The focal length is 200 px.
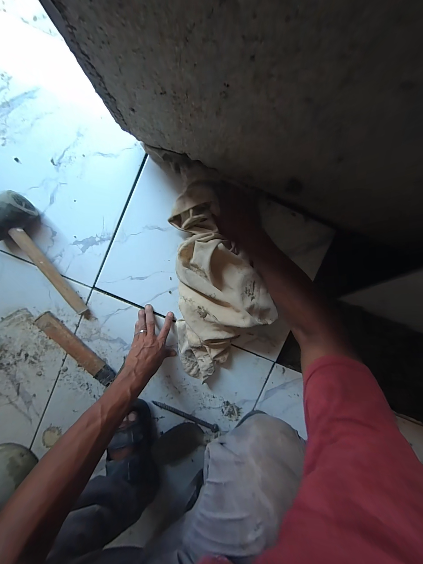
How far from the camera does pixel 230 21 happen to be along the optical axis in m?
0.176

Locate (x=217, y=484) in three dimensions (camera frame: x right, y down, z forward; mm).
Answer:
(7, 250, 247)

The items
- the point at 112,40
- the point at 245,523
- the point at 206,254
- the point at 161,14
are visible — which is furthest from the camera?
the point at 206,254

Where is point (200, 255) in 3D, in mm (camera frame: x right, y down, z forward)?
(-22, -56, 418)

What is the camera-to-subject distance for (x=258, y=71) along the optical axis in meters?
0.205

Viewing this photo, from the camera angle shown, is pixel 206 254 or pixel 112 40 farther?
pixel 206 254

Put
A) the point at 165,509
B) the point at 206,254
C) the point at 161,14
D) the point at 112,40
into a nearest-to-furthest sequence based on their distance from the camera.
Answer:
the point at 161,14, the point at 112,40, the point at 206,254, the point at 165,509

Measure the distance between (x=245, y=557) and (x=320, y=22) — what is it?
0.505 meters

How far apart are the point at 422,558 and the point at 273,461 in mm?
115

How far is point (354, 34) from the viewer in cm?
15.4

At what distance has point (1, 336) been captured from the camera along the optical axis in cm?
49.5

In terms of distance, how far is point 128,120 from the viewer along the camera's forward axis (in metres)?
0.382

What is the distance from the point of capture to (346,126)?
0.224 m

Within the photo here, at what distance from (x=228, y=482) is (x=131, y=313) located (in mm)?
380

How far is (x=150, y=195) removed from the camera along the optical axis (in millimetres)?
483

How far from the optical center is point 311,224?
494 mm

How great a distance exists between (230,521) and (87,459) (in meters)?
0.195

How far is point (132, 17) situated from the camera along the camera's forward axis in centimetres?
20.1

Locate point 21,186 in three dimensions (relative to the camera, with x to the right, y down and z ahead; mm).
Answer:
(-452, -228, 476)

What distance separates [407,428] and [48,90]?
1.242 metres

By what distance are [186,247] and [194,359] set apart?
276 mm

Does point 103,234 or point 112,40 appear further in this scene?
point 103,234

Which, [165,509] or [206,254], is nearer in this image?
[206,254]
